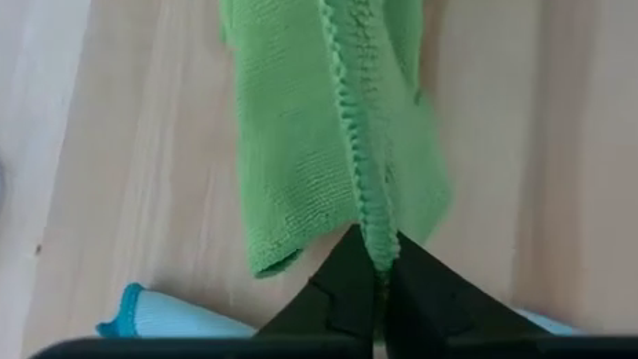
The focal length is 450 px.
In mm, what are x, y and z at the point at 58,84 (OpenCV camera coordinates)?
(-149, -54, 256)

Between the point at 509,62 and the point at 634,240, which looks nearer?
the point at 634,240

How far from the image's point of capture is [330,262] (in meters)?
0.083

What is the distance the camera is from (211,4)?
0.233 metres

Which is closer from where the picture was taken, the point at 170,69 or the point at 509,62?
the point at 509,62

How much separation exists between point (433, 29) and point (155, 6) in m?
0.151

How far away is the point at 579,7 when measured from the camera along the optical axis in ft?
0.591

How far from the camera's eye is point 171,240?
222 mm

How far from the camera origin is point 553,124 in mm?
178

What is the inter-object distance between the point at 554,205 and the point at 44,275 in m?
0.253

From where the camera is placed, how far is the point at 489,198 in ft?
0.595

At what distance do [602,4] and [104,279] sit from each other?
0.866ft

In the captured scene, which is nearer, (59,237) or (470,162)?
(470,162)

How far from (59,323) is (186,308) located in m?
0.087

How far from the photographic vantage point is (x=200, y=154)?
0.223 m

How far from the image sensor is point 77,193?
0.242 metres

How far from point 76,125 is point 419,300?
23.9 cm

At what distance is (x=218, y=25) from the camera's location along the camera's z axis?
0.230 metres

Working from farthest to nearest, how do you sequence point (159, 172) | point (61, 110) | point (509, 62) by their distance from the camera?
point (61, 110) → point (159, 172) → point (509, 62)

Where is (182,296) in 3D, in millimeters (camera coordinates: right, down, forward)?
(-65, 56, 217)

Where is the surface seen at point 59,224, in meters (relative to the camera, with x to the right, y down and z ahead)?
(-0.139, 0.024, 0.243)

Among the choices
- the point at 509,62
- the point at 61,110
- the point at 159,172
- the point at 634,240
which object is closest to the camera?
the point at 634,240

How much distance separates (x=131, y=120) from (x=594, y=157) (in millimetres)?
220
